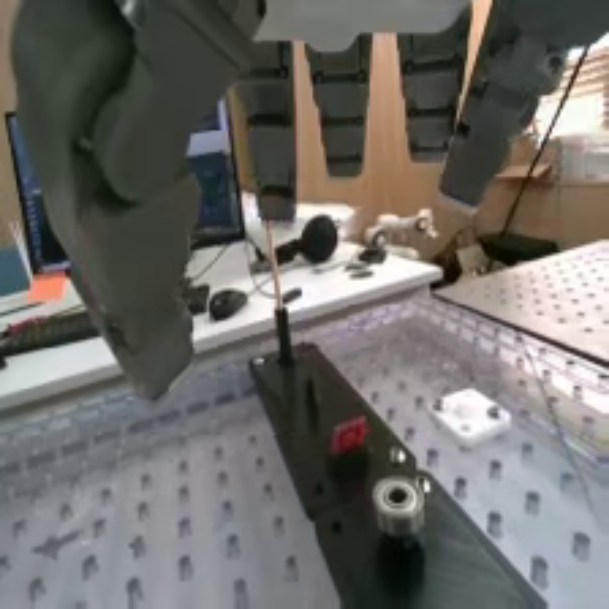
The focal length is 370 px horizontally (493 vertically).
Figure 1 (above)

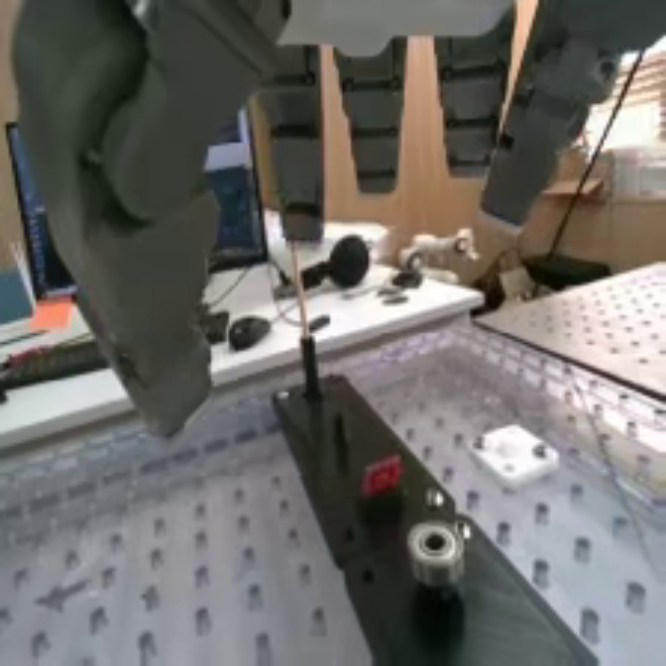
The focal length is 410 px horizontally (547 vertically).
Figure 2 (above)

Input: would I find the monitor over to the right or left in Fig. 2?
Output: left
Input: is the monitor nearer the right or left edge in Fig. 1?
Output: left
